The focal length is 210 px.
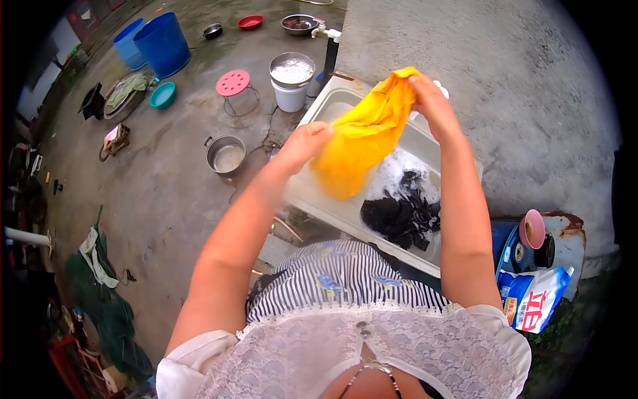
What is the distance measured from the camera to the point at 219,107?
1842 mm

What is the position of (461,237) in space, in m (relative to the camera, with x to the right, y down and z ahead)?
(0.236, 0.065, 0.265)

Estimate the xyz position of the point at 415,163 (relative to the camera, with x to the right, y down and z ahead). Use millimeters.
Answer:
(487, -167, 900)

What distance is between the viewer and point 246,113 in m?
1.826

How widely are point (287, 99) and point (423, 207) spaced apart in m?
1.432

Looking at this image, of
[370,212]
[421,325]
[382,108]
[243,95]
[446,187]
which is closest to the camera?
[421,325]

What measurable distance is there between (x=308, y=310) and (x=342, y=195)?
15.87 inches

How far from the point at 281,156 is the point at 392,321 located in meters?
0.324

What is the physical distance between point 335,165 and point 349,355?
15.57 inches

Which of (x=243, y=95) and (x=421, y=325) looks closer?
(x=421, y=325)

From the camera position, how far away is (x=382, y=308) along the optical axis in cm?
21.3

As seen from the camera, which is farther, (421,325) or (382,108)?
(382,108)

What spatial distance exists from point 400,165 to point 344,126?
1.877 feet

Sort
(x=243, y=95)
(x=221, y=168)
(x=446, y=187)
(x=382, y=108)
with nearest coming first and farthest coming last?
(x=446, y=187), (x=382, y=108), (x=221, y=168), (x=243, y=95)

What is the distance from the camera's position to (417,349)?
15.4 cm

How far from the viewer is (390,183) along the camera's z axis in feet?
2.783

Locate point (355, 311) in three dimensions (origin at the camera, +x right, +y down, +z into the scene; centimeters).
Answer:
(4.8, 13.7, 21.6)

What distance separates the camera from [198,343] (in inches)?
5.70

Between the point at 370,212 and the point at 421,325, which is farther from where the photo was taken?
the point at 370,212

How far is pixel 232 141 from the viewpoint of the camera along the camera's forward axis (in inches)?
66.35

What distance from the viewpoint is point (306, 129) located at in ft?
1.300

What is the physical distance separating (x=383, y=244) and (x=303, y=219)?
3.219 ft

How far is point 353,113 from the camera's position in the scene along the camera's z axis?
409mm
